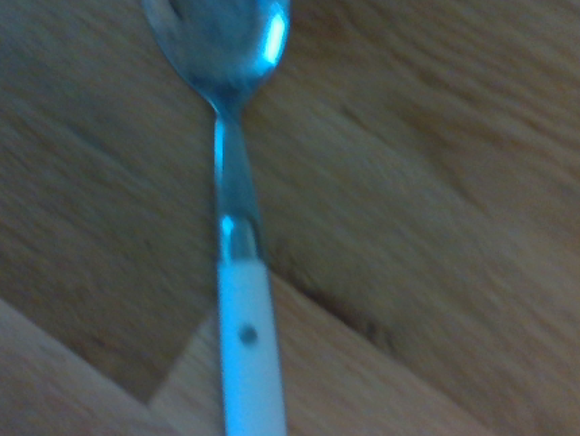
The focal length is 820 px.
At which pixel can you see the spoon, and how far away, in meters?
(252, 382), 0.225 meters

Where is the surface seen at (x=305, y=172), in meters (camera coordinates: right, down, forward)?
(0.005, -0.014, 0.247)

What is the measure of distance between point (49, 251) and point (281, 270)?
0.224ft

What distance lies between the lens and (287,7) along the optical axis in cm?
25.2

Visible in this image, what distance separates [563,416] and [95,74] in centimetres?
17.1

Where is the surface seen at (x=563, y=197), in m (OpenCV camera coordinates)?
(0.082, -0.006, 0.247)

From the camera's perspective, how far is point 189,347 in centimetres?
23.5

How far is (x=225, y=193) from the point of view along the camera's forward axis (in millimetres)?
242

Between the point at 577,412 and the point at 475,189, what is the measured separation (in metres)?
0.07

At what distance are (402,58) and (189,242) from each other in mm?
87

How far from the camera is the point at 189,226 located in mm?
243

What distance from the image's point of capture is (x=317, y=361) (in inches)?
9.26

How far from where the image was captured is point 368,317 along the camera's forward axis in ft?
0.78

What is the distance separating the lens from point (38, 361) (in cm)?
23.3

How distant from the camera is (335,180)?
247mm
